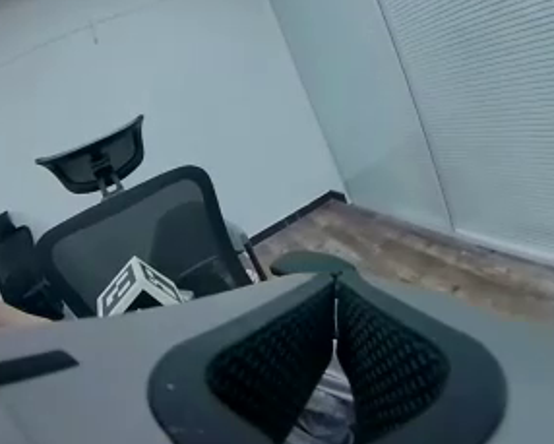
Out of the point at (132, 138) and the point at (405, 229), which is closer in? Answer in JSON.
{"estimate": "point at (132, 138)"}

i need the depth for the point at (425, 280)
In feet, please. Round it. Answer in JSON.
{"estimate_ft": 5}

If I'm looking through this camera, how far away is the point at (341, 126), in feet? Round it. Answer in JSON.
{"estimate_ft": 7}

